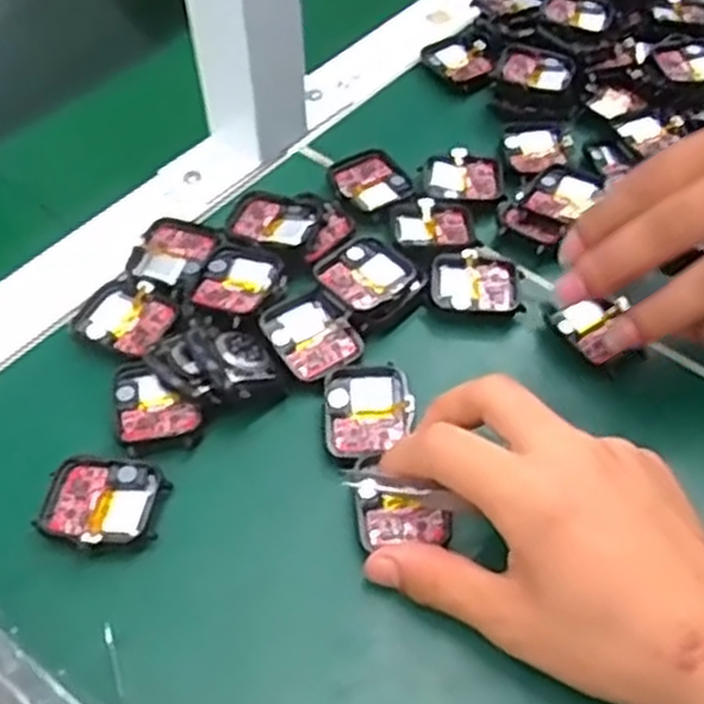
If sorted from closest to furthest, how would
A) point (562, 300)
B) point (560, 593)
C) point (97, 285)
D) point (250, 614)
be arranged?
point (560, 593) → point (250, 614) → point (562, 300) → point (97, 285)

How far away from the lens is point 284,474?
14.43 inches

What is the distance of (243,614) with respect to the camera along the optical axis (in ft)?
1.09

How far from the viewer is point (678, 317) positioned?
34.3 centimetres

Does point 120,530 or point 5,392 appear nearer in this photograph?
point 120,530

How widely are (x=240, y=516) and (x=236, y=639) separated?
50 mm

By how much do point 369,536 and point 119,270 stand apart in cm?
18.0

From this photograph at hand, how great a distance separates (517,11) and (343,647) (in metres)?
0.40

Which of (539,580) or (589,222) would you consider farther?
(589,222)

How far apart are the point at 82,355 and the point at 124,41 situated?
565 mm

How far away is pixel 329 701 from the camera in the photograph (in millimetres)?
311

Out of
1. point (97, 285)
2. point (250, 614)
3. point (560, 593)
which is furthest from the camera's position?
point (97, 285)

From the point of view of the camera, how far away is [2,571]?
334 mm

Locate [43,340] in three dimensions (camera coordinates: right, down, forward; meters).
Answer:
(-0.138, -0.005, 0.402)

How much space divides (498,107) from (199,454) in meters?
0.28

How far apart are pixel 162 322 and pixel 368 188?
13.3 cm

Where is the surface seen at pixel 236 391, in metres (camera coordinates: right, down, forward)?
(-0.048, 0.016, 0.368)

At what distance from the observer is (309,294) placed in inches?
16.10

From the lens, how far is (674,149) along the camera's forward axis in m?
0.36

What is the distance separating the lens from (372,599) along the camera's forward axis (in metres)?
0.34

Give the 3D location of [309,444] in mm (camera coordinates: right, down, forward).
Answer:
(-18, 39, 372)

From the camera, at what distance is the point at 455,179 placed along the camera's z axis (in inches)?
18.31

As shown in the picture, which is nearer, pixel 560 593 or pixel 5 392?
pixel 560 593
